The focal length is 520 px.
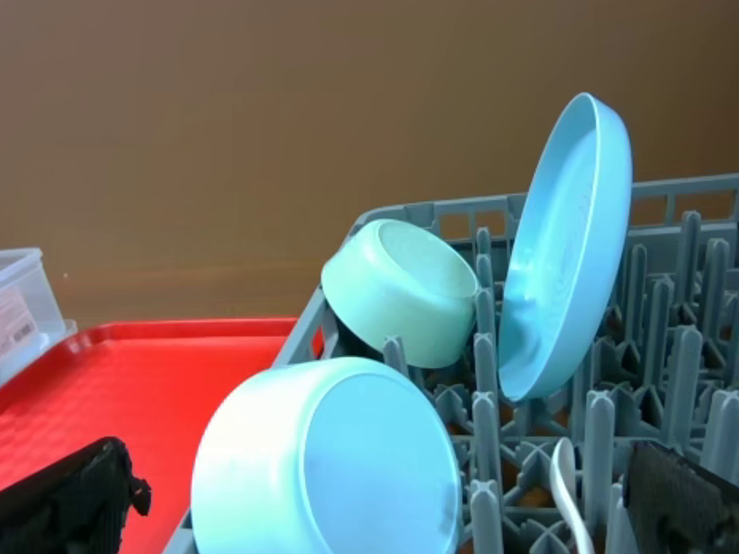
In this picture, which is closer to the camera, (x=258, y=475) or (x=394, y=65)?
(x=258, y=475)

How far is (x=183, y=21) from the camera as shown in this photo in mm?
574

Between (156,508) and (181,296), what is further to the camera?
(181,296)

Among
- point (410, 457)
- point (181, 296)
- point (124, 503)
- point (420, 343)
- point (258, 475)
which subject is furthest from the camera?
point (181, 296)

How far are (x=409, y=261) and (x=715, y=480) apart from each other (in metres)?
0.271

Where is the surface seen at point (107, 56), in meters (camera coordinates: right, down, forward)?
(-0.309, -0.261, 0.607)

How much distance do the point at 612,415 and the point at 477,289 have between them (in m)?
0.138

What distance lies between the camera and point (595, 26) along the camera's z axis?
499 mm

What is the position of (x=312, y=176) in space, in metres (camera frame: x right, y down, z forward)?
(-0.069, -0.121, 0.623)

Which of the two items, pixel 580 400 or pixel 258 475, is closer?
pixel 258 475

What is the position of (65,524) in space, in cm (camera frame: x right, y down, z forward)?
(-4.5, 3.7, 7.7)

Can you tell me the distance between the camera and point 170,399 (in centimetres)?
43.9

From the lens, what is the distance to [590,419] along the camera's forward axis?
234mm

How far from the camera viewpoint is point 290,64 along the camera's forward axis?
571 mm

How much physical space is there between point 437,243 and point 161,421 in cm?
26.0

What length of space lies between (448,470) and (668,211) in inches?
13.39

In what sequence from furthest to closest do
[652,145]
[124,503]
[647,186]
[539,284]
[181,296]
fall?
[181,296]
[652,145]
[647,186]
[539,284]
[124,503]

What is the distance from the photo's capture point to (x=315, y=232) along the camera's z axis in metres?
0.654

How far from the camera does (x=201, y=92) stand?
0.604 meters

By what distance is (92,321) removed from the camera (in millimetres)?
608

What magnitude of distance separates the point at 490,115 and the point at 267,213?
11.56 inches

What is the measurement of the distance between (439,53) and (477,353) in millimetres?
349

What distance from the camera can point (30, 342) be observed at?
1.718ft
